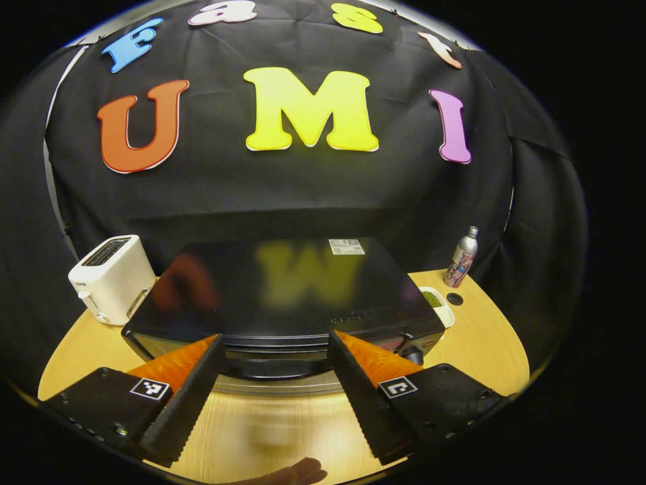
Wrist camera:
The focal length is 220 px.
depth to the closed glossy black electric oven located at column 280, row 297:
7.4 in
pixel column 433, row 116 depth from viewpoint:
17.8 in
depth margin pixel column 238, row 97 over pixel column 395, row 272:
5.0 in
